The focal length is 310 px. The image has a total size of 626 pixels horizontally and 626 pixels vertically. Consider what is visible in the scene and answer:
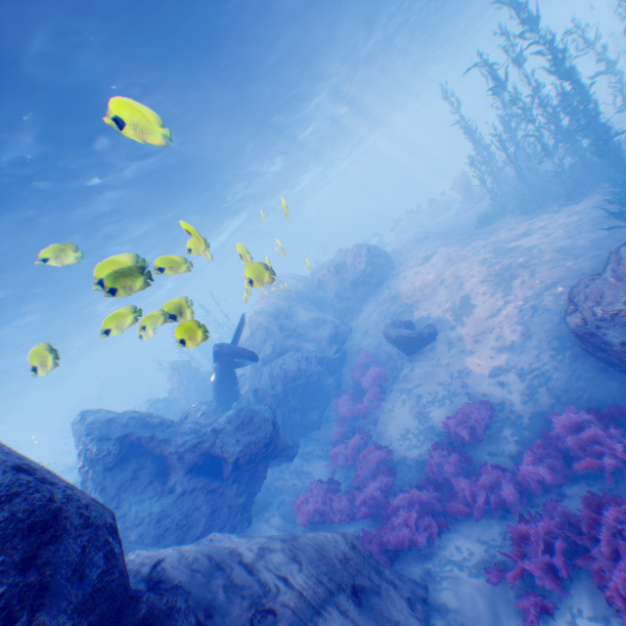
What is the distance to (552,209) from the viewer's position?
13719 millimetres

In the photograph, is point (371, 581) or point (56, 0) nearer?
point (371, 581)

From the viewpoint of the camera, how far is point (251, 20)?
37.0 feet

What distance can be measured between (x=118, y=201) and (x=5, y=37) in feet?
30.7

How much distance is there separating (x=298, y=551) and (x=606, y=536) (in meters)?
4.77

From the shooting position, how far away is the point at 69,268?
18.7 meters

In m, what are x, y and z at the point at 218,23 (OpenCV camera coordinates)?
(-3.17, -9.70, 10.50)

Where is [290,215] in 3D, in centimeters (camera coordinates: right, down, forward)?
(-396, -1753, 5638)

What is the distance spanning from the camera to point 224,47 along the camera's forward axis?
1157 centimetres

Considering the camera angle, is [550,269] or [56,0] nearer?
[56,0]

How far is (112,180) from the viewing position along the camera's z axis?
1409 centimetres

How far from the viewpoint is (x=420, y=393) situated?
38.2 feet

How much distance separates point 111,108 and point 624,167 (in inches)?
614

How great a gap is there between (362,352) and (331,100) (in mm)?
18640

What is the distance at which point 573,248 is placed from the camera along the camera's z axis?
397 inches

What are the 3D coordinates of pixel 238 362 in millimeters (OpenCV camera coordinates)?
(-3085, 2037, 12906)

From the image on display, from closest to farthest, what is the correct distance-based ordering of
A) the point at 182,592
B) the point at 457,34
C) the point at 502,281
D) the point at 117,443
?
the point at 182,592
the point at 117,443
the point at 502,281
the point at 457,34

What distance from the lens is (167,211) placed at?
2078 centimetres

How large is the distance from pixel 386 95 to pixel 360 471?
33.6 meters

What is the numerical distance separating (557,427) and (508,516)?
2204 mm

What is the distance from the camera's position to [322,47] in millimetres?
15805

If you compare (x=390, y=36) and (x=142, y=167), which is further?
(x=390, y=36)

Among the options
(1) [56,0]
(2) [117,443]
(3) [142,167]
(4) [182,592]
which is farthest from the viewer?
(3) [142,167]
